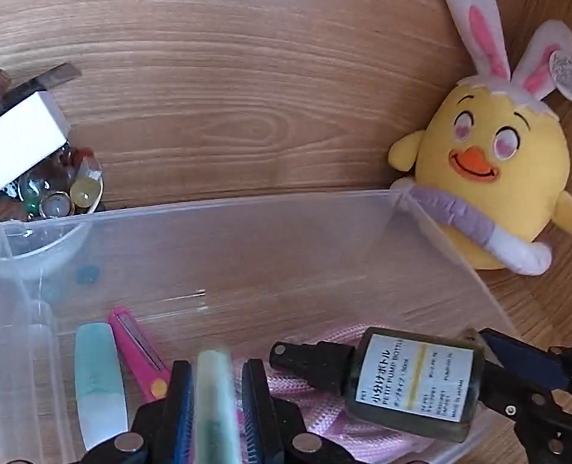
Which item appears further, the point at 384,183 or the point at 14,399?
the point at 384,183

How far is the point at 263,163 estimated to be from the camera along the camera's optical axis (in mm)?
326

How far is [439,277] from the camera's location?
23.3 centimetres

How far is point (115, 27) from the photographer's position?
19.6 cm

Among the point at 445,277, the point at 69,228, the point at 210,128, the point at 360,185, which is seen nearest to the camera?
the point at 69,228

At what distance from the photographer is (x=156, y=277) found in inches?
8.08

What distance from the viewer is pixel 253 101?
28.2cm

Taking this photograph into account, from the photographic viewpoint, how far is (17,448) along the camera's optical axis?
3.39 inches

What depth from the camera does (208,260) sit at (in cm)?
21.3

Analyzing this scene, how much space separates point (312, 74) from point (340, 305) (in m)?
0.185

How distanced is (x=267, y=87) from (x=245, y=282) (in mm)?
154

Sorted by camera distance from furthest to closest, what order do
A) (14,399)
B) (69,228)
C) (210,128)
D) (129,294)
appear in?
(210,128), (129,294), (69,228), (14,399)

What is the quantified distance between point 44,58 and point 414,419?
280 mm

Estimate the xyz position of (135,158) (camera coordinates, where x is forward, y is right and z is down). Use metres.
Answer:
(0.264, -0.114, -0.059)

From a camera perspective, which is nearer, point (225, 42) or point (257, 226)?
point (257, 226)

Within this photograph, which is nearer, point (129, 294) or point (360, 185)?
point (129, 294)

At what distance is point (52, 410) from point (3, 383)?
0.063m

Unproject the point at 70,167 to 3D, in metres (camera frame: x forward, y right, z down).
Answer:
(0.201, -0.132, -0.044)

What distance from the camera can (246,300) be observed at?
23.9 centimetres

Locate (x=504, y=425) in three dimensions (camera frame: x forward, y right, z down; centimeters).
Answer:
(21.8, 17.5, 13.6)

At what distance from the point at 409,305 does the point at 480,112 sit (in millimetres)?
177

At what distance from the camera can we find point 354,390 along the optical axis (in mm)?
127

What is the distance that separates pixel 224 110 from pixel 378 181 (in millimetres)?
203
